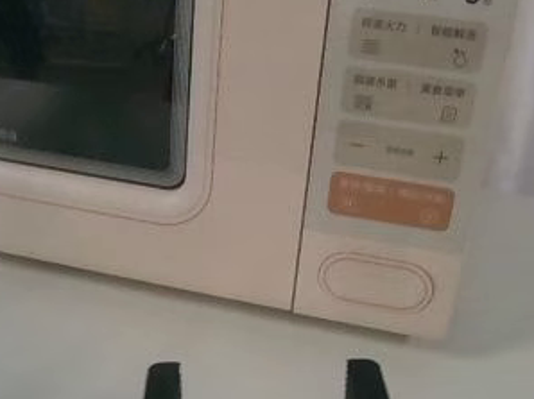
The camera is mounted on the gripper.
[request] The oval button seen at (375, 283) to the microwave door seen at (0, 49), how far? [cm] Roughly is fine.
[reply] 23 centimetres
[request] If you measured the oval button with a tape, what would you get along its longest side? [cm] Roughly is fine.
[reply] 6 centimetres
